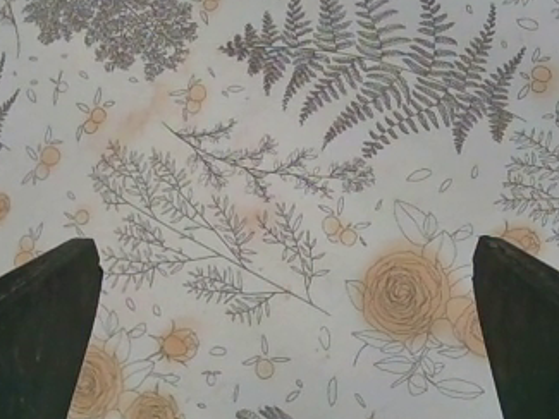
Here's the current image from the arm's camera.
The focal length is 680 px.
[request] Estimate the distance from the camera to pixel x=12, y=395. Use meters.
[reply] About 0.106 meters from the camera.
[request] Camera-to-pixel x=332, y=358 range, in meters?
[reply] Looks like 0.325 meters.
[request] Where along the depth axis is pixel x=472, y=351, counting from the camera, in meters?
[reply] Roughly 0.308 meters from the viewpoint.
[request] the depth at pixel x=202, y=138, in meters?
[reply] The camera is 0.362 meters from pixel x=202, y=138.
[request] Depth to pixel x=456, y=14, please. Use meters.
[reply] Maybe 0.334 meters.
